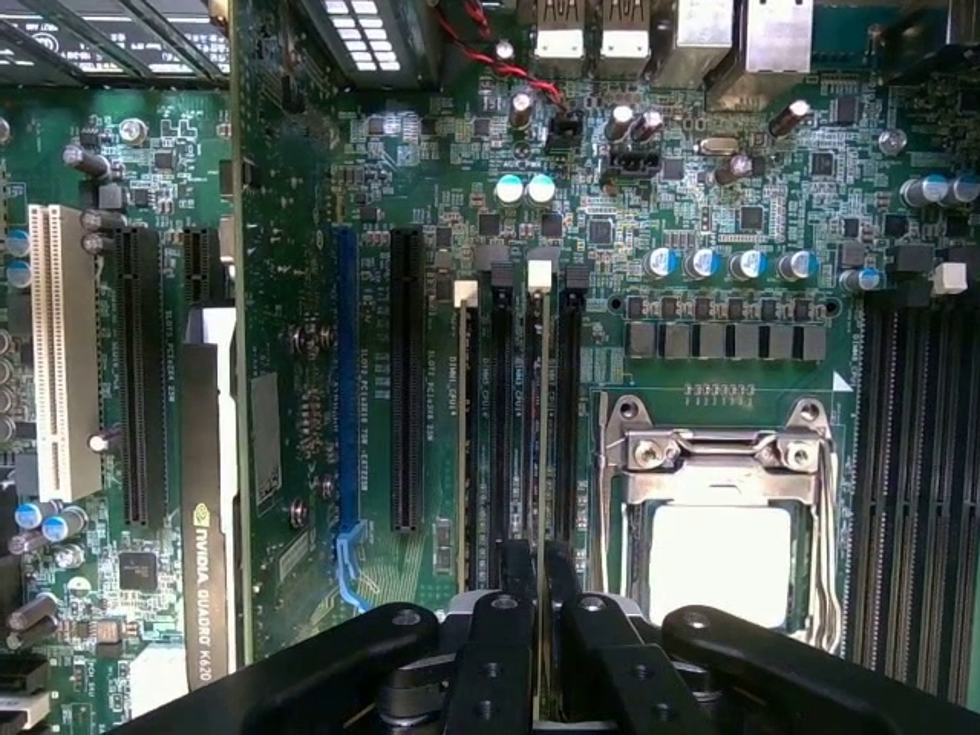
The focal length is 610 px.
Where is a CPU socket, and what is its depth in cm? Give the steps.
Location: (720, 513)
Edge pixels: (599, 521), (835, 523)
Size in the image = sqrt((835 - 599)^2 + (523 - 521)^2) = 236 px
Real size: about 7.3 cm
Distance from the camera = focal length * real size / size in the image = 610 * 7.3 / 236 = 18.9 cm
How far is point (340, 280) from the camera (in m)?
0.183
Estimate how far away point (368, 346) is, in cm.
18.6
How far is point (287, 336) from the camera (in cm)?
13.6
